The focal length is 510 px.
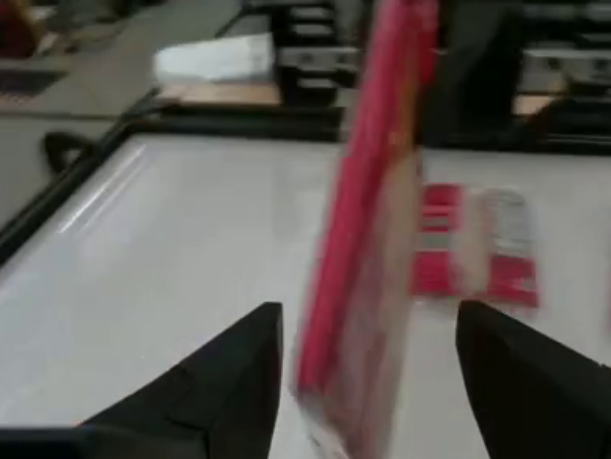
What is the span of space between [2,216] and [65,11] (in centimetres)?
261.1

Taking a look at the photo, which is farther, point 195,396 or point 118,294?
point 118,294

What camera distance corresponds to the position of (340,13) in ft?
0.859

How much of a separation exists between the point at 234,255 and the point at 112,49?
12.272 ft

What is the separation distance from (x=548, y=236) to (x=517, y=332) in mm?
424

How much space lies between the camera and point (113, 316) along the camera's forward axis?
1.378 ft

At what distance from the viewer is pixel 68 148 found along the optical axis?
627 millimetres

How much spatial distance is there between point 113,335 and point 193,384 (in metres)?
0.364

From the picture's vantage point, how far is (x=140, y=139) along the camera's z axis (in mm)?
676

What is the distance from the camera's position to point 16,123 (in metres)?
2.787

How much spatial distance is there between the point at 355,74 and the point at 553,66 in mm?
97

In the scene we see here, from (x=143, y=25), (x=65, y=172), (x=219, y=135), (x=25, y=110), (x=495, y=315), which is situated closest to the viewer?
(x=495, y=315)

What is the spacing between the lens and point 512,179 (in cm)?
54.5

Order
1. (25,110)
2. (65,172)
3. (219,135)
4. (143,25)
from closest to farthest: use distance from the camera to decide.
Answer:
(65,172) → (219,135) → (25,110) → (143,25)

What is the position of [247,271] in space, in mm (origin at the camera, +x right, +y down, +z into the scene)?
(-51, 37, 455)

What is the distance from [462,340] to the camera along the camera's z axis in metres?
0.102

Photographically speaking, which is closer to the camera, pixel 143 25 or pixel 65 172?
pixel 65 172

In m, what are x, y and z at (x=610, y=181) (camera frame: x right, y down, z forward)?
(0.327, -0.051, 0.530)

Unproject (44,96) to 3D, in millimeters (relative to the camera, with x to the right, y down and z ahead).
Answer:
(-1532, -780, 3069)

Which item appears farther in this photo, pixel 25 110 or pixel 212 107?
pixel 25 110

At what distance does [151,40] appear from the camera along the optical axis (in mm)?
3844

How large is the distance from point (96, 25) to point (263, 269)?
14.215 feet

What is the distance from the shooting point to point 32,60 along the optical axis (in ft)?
11.851
